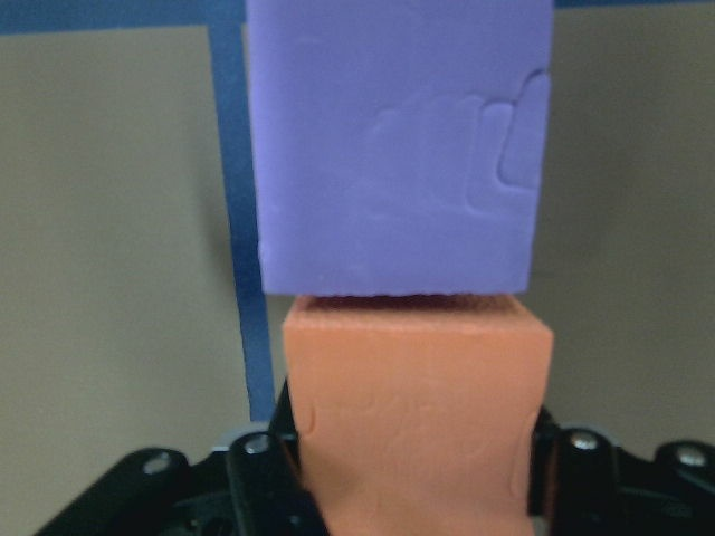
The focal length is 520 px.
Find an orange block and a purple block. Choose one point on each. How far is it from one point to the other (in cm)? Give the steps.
Orange block: at (412, 391), depth ≈ 11.3 cm
Purple block: at (396, 144), depth ≈ 10.2 cm
Offset in the image plane ≈ 5.1 cm
Depth offset = 11.3 − 10.2 = 1.1 cm
Distance = √(offset in the image plane² + depth offset²) = √(5.1² + 1.1²) = 5.2 cm
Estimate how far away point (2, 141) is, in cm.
16.2
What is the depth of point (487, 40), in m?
0.097
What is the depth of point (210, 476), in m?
0.098
